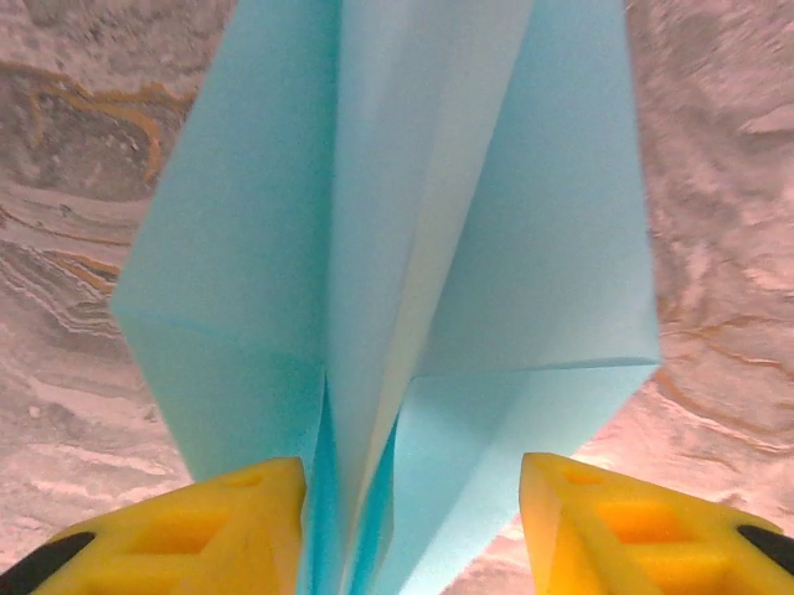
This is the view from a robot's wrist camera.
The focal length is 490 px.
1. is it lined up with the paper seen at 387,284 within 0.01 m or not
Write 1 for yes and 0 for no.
0
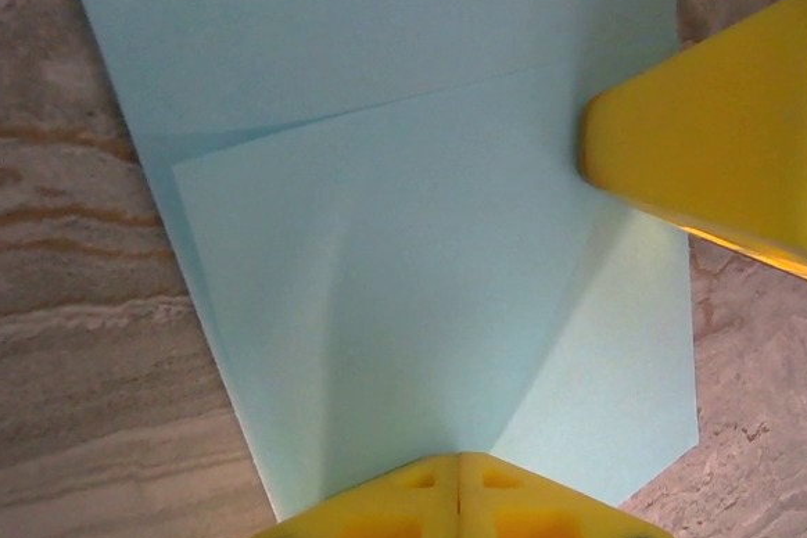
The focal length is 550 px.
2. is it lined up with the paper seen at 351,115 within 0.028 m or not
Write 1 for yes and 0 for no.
0
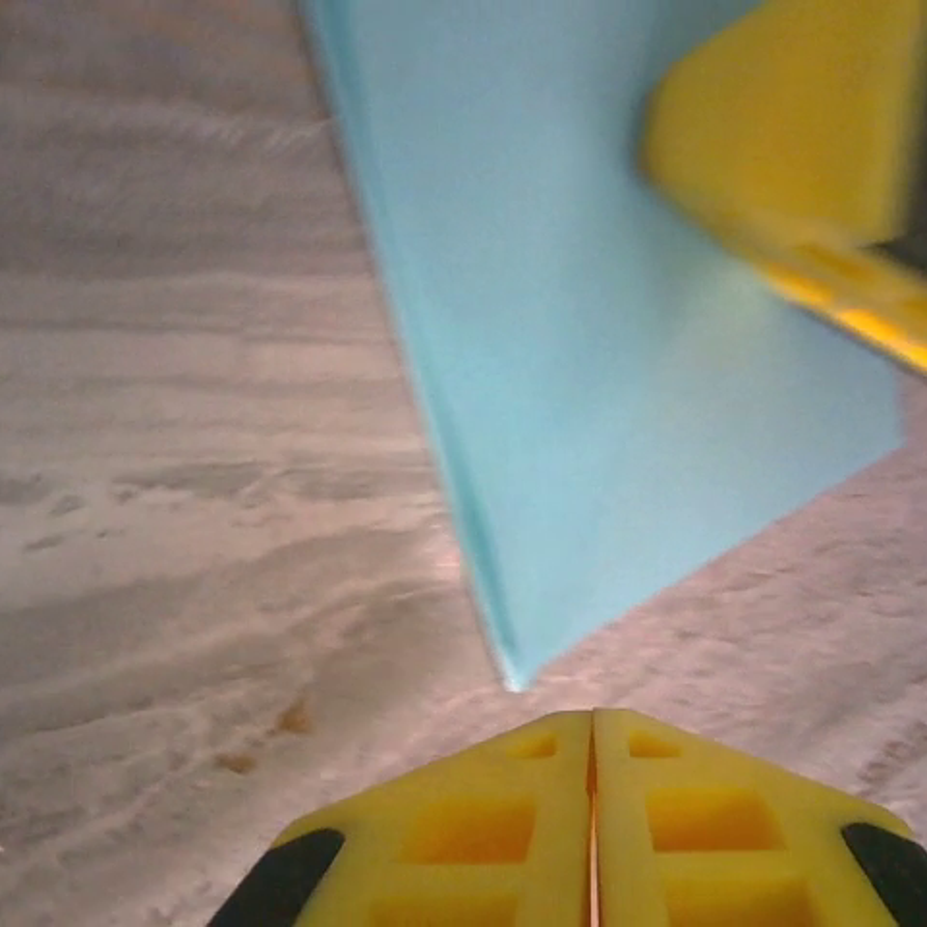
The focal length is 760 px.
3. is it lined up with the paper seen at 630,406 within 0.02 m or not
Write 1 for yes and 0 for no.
0
